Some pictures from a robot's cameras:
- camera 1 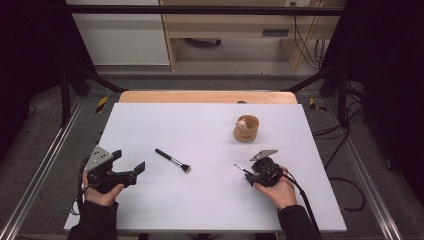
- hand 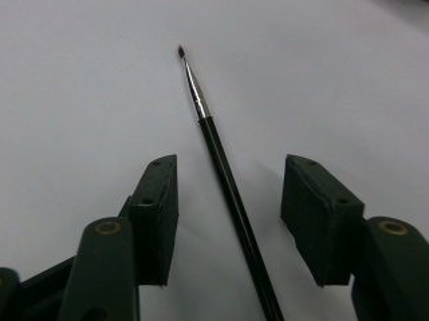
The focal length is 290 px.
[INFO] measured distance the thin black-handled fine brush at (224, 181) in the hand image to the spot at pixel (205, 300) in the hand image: 43 millimetres.
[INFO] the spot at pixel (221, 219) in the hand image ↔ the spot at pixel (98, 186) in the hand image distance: 49 millimetres.
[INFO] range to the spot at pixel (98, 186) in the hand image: 111 millimetres.
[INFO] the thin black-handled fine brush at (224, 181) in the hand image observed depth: 113 millimetres.
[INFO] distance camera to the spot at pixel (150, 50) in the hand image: 129 millimetres.
